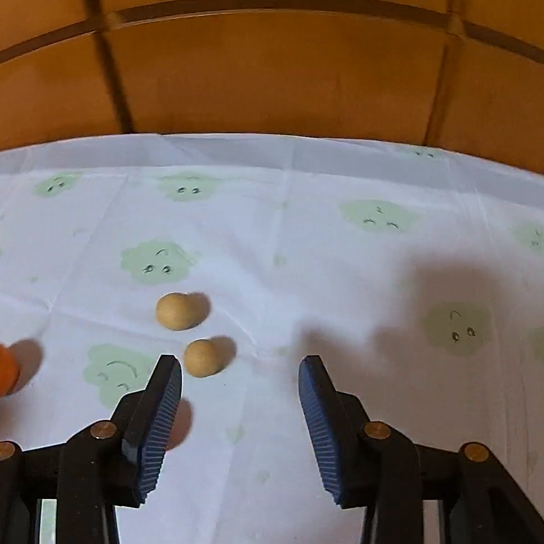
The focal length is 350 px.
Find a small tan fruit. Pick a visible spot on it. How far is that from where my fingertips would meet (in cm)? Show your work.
Where the fingertips would meet: pixel (241, 367), depth ≈ 12.9 cm
Small tan fruit: pixel (201, 355), depth ≈ 20.6 cm
Ahead = object depth − fingertip depth = 20.6 − 12.9 = 7.7 cm
Right of the fingertips ≈ -2.4 cm
Down from the fingertips ≈ 1.4 cm
Straight-line distance = √(ahead² + right² + down²) = √(7.7² + (-2.4)² + 1.4²) = 8.2 cm
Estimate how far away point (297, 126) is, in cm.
37.4
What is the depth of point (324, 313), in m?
0.234
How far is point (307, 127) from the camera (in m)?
0.371
